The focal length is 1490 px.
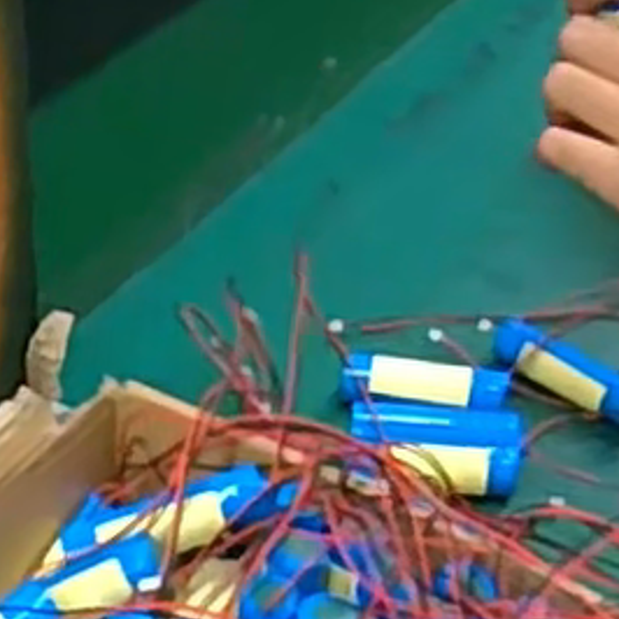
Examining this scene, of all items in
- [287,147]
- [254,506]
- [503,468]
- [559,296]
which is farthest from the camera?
[287,147]

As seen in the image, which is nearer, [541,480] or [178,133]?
[541,480]

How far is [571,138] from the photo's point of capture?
515 millimetres

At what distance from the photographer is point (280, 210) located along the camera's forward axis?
2.401ft

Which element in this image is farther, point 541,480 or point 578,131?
point 541,480

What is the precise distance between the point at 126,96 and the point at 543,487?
1.212 ft

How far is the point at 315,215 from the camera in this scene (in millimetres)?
732

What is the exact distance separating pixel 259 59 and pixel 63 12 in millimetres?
1616

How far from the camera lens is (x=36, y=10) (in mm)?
2392

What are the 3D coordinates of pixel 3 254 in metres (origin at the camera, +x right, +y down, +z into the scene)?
(-0.101, -0.018, 0.491)

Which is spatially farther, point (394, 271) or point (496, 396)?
point (394, 271)

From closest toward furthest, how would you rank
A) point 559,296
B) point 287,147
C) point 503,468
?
point 503,468 < point 559,296 < point 287,147

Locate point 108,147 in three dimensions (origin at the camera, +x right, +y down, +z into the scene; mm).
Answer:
(-104, -84, 771)

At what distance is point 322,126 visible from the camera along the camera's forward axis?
796 mm

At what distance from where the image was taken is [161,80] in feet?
2.78

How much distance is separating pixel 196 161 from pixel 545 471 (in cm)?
27.5

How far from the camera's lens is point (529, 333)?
0.63 m

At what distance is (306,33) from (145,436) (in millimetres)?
436

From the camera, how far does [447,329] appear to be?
0.64 metres

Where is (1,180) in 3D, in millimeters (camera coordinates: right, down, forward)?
(-98, -41, 474)

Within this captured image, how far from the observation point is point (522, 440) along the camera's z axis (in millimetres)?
576

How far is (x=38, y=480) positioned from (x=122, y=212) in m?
0.25

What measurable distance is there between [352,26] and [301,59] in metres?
0.05
